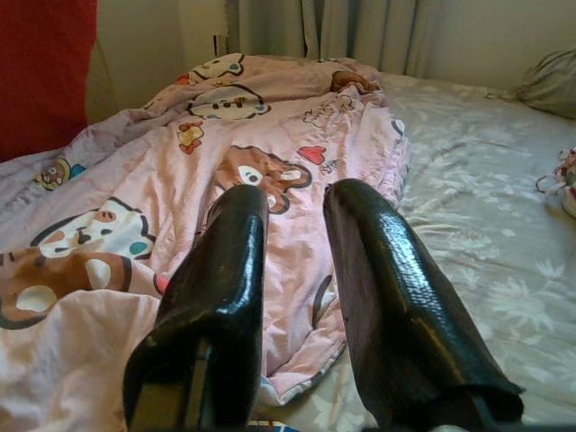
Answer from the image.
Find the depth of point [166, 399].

Approximately 59mm.

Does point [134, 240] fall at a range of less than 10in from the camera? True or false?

false

